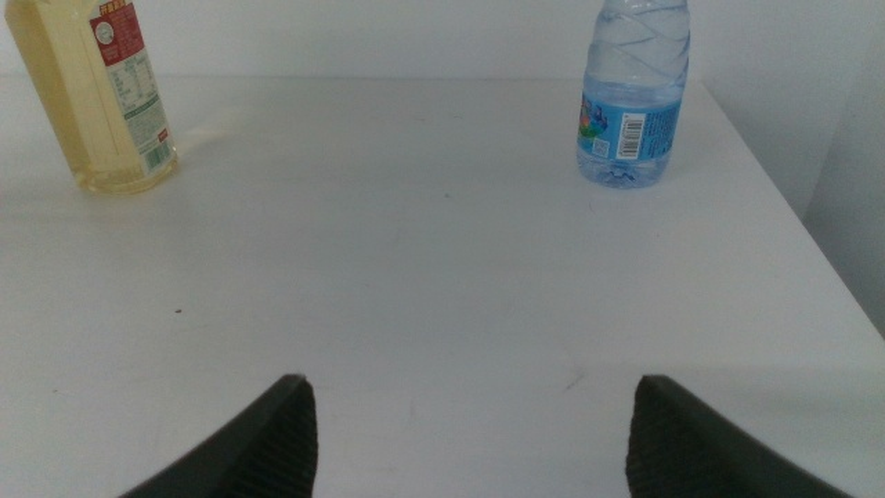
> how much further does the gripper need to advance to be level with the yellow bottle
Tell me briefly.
31.1 cm along the approach axis.
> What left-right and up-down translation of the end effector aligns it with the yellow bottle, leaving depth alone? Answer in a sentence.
Correction is 22.5 cm to the left and 2.2 cm up.
